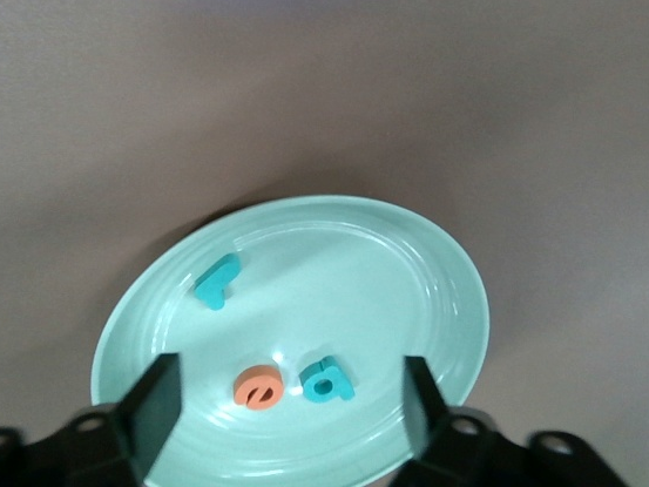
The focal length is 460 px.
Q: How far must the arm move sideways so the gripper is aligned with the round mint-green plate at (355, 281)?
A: right by 27 millimeters
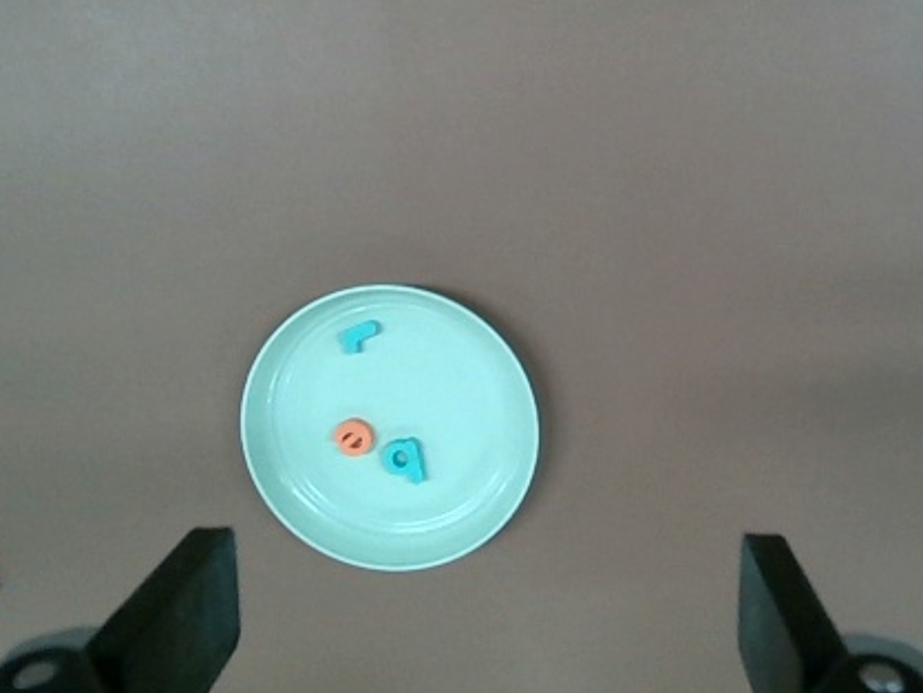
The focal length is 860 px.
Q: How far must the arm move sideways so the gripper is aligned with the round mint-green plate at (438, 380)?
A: left by 63 millimeters
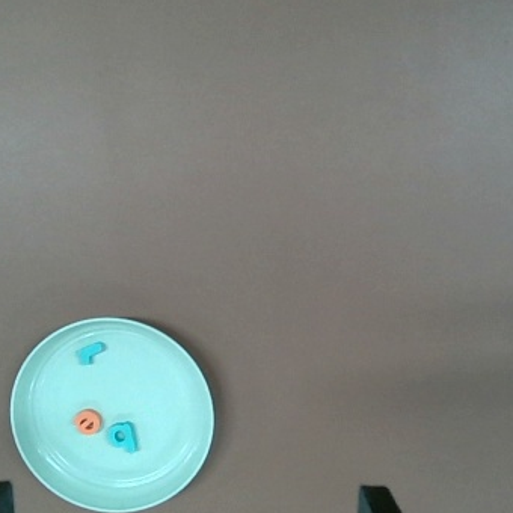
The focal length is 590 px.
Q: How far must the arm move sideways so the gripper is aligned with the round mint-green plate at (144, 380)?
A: left by 70 millimeters
